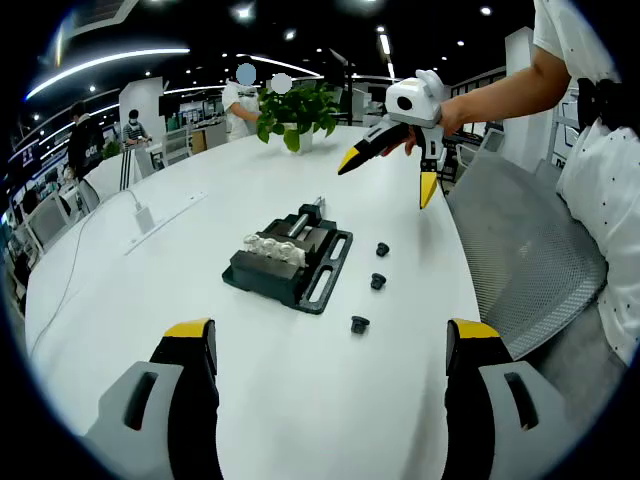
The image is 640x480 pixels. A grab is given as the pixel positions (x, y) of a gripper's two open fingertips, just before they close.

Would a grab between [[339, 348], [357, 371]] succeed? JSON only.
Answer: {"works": false, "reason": "misses"}

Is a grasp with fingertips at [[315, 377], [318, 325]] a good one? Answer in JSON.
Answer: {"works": false, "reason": "misses"}

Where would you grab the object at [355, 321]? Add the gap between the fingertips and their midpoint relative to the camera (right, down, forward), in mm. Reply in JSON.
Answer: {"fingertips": [[358, 312], [360, 341]], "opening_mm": 34, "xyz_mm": [32, 92, 194]}

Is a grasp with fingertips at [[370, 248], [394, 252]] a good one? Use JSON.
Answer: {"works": true}

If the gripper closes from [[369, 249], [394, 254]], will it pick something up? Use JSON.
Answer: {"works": true}

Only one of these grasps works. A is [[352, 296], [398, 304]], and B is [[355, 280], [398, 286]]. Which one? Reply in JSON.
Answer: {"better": "B", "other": "misses"}

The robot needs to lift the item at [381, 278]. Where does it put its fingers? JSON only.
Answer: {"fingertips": [[355, 273], [399, 293]]}

